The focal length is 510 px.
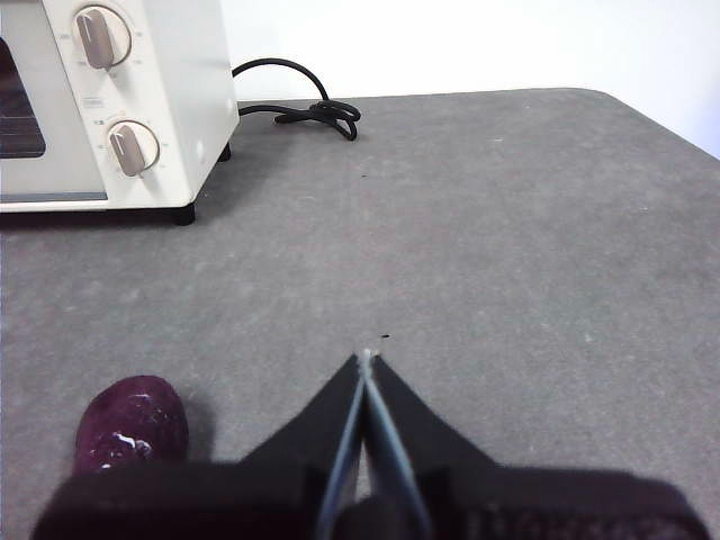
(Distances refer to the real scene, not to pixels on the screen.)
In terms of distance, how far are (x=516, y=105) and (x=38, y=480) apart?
0.678m

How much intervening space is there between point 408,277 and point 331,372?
107 mm

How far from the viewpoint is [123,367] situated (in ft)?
0.964

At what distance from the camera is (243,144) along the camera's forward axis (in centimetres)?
59.5

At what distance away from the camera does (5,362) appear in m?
0.297

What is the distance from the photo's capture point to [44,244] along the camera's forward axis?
0.407 metres

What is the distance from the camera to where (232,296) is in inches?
13.76

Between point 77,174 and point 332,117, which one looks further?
point 332,117

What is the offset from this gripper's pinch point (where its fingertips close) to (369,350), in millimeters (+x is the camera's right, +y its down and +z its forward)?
(0, 23, 169)

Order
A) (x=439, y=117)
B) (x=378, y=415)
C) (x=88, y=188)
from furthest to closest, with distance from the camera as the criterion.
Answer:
(x=439, y=117)
(x=88, y=188)
(x=378, y=415)

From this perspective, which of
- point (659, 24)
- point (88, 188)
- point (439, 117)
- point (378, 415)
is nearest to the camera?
point (378, 415)

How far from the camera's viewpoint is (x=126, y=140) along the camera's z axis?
36.2cm

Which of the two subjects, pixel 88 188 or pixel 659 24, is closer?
pixel 88 188

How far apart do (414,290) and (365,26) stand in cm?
49.3

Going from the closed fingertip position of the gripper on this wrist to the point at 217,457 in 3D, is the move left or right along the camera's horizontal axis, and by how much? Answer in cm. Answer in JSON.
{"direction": "left", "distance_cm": 7.2}

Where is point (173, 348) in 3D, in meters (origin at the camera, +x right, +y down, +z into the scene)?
(-0.118, 0.048, 0.307)

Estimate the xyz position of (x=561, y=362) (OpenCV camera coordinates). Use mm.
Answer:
(111, 55, 294)

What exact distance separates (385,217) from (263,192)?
126 mm

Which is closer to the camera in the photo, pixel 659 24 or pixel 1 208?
pixel 1 208

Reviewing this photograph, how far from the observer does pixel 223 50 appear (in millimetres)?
508

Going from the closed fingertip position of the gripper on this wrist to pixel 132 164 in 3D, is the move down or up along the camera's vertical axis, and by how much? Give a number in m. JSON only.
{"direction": "up", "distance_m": 0.101}

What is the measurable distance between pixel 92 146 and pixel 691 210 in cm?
48.7

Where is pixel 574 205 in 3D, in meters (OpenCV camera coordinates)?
(0.183, -0.056, 0.454)

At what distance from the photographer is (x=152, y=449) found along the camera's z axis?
20.4 centimetres

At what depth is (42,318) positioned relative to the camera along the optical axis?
331mm

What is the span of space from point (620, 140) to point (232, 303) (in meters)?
0.484

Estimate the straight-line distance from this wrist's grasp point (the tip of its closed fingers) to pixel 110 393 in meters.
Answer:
0.152
